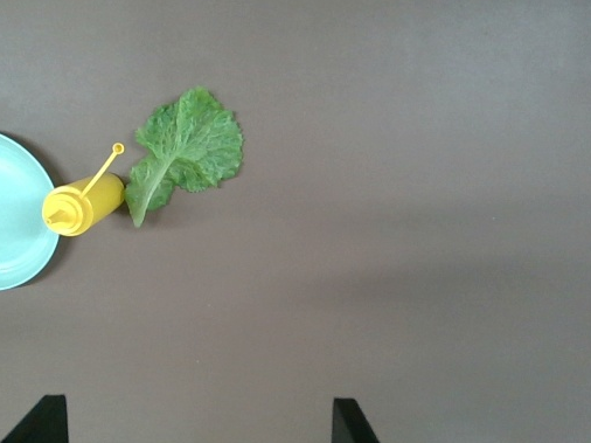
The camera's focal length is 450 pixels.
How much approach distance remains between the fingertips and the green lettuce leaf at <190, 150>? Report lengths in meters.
0.379
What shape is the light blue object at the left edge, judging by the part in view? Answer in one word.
Round
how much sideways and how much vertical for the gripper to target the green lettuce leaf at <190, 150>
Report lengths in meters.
left 0.036, up 0.125
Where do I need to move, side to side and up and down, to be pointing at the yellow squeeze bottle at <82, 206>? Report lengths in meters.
left 0.127, up 0.064
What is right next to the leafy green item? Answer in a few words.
A yellow squeeze bottle
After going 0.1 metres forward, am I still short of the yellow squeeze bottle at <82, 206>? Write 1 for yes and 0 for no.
1
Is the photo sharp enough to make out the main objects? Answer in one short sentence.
Yes, the main objects are clear enough to make out.
